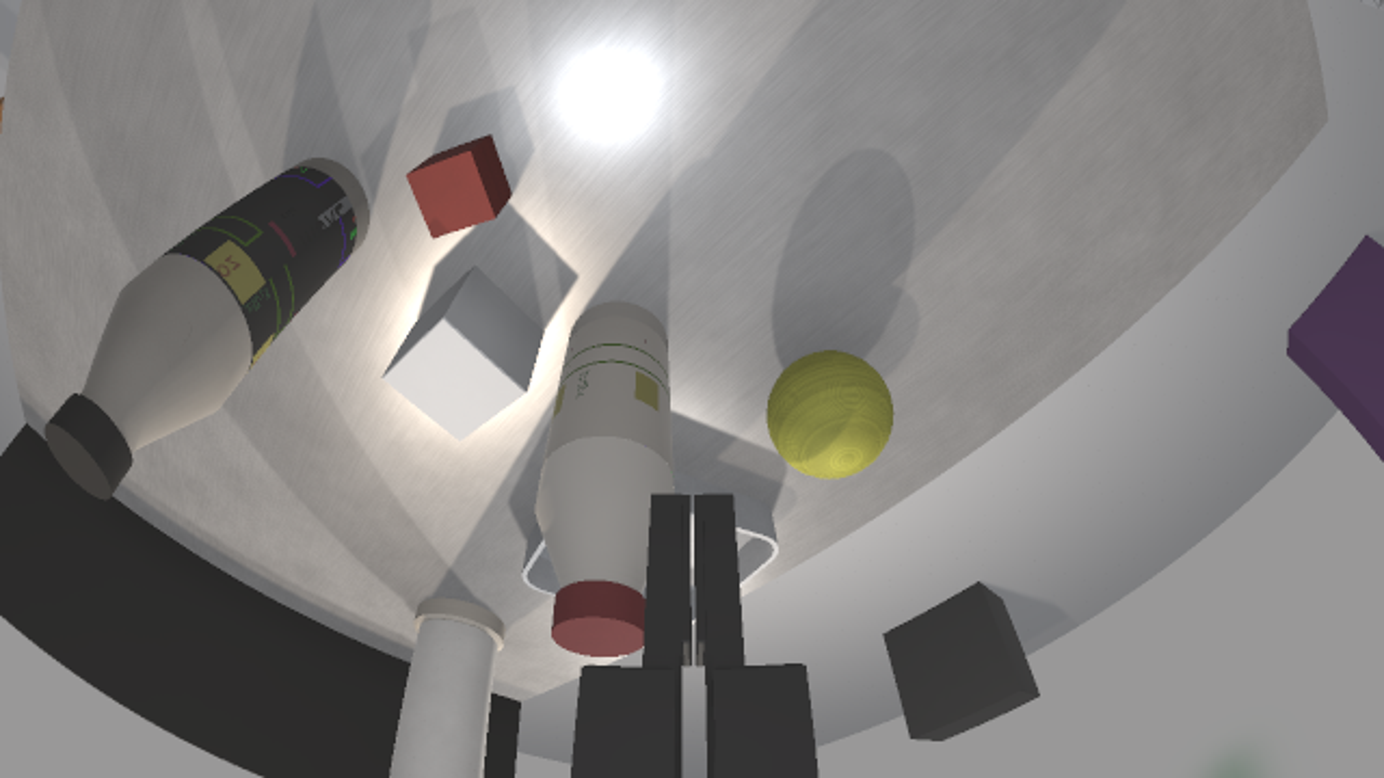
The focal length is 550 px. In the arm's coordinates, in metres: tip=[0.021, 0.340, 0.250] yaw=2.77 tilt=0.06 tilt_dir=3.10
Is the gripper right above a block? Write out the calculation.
Block: pixel (468, 355)
Going straight down, the gripper lands at: (673, 250)
Gap right in the image ~ -0.090 m
Gap up in the image ~ -0.020 m
Image right, in the arm's axes = (cos(yaw), sin(yaw)) = (cos(2.77), sin(2.77)) = (-0.932, 0.363)
Image up, in the arm's axes = (-sin(yaw), cos(yaw)) = (-0.363, -0.932)
Move = gap right * image right + gap up * image up = -0.090 * (-0.932, 0.363) + (-0.020) * (-0.363, -0.932) = (0.091, -0.014) m
Target = tip + move = (0.021, 0.340) + (0.091, -0.014) = (0.112, 0.326) m
Length of the move = sqrt(0.091**2 + (-0.014)**2) = 0.092 m
Lined up (within 0.02 m)? 0.092 >= 0.02, so no
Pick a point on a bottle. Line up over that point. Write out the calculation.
Bottle: pixel (606, 476)
Going straight down, the gripper lands at: (673, 250)
Gap right in the image ~ -0.026 m
Gap up in the image ~ -0.027 m
Image right, in the arm's axes = (cos(yaw), sin(yaw)) = (cos(2.77), sin(2.77)) = (-0.932, 0.363)
Image up, in the arm's axes = (-sin(yaw), cos(yaw)) = (-0.363, -0.932)
Move = gap right * image right + gap up * image up = -0.026 * (-0.932, 0.363) + (-0.027) * (-0.363, -0.932) = (0.034, 0.016) m
Target = tip + move = (0.021, 0.340) + (0.034, 0.016) = (0.055, 0.356) m
Length of the move = sqrt(0.034**2 + 0.016**2) = 0.038 m
Already lined up (within 0.02 m)? 0.038 >= 0.02, so no
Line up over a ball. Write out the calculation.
Ball: pixel (829, 413)
Going straight down, the gripper lands at: (673, 250)
Gap right in the image ~ 0.068 m
Gap up in the image ~ -0.057 m
Image right, in the arm's axes = (cos(yaw), sin(yaw)) = (cos(2.77), sin(2.77)) = (-0.932, 0.363)
Image up, in the arm's axes = (-sin(yaw), cos(yaw)) = (-0.363, -0.932)
Move = gap right * image right + gap up * image up = 0.068 * (-0.932, 0.363) + (-0.057) * (-0.363, -0.932) = (-0.043, 0.078) m
Target = tip + move = (0.021, 0.340) + (-0.043, 0.078) = (-0.022, 0.418) m
Length of the move = sqrt((-0.043)**2 + 0.078**2) = 0.089 m
Already lined up (within 0.02 m)? 0.089 >= 0.02, so no
